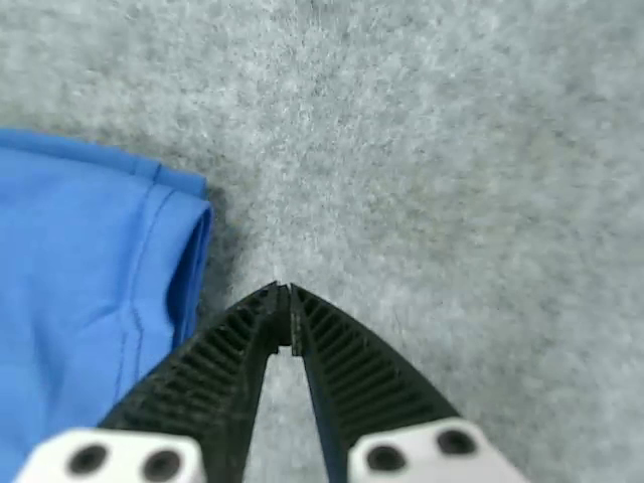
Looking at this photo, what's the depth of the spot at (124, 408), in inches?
3.4

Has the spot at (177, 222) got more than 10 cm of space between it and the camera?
Yes

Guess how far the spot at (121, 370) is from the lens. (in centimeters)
15.5

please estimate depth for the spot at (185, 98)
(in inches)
6.4

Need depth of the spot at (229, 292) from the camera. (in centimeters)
17.5

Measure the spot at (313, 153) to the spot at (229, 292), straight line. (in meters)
0.062

